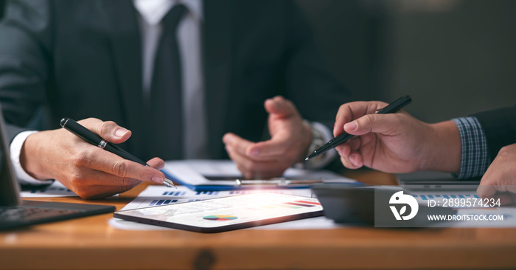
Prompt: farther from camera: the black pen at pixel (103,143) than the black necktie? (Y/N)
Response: N.

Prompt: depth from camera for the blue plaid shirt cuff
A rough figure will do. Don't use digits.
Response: Six hundred thirty-eight millimetres.

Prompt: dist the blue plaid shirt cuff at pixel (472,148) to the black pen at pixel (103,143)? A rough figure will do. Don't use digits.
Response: Three hundred eighty-five millimetres.

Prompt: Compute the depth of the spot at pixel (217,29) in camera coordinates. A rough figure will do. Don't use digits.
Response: One thousand one millimetres.

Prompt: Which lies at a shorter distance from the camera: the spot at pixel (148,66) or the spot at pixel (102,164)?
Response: The spot at pixel (102,164).

